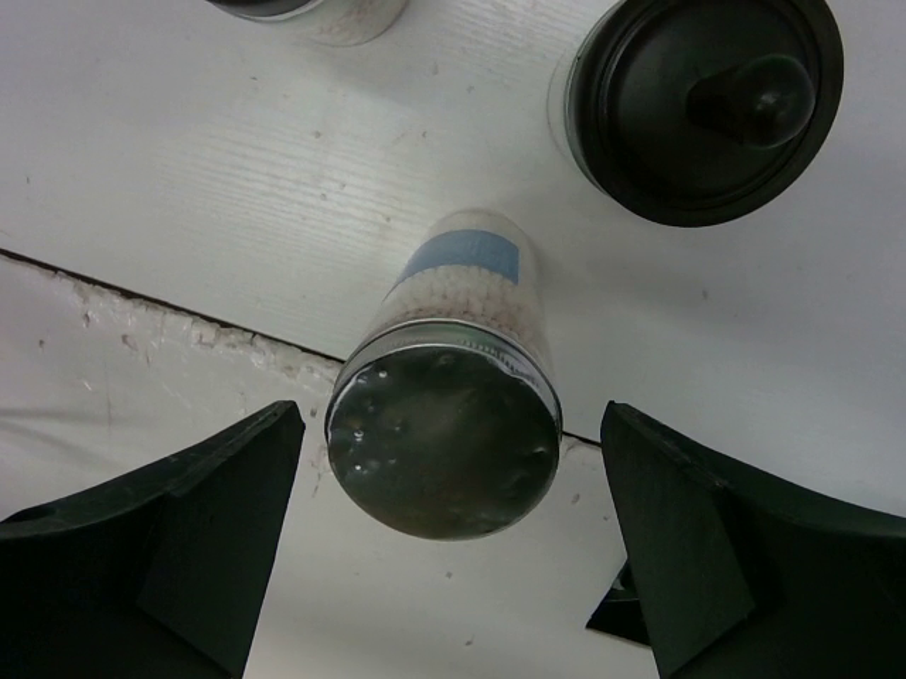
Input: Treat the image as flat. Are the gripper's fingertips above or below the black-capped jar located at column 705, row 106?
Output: below
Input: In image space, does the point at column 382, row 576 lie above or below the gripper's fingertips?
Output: below
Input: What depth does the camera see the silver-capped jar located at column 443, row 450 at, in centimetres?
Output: 13.0
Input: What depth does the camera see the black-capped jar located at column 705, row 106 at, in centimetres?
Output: 11.7
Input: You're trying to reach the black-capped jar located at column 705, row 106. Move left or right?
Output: right
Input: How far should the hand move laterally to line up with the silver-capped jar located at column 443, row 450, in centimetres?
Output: left 0.1
